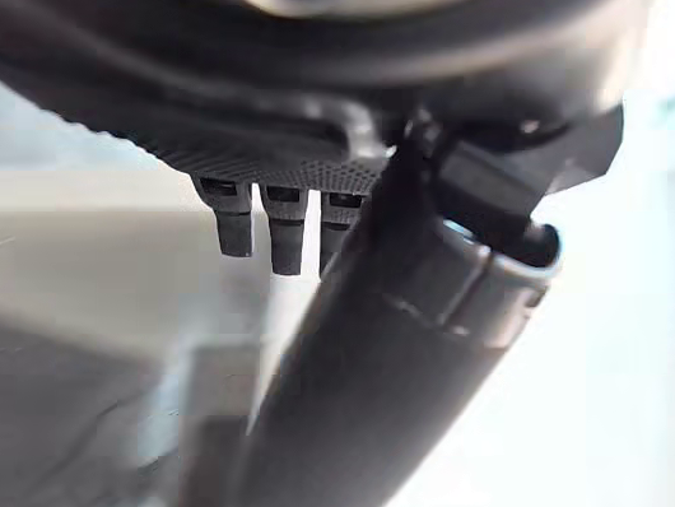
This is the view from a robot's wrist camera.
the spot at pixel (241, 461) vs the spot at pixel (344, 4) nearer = the spot at pixel (344, 4)
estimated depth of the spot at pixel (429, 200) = 5.0 cm
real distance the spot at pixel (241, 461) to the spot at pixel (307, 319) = 3.2 cm
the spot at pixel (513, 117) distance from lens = 5.1 cm
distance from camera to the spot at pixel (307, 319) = 6.2 cm
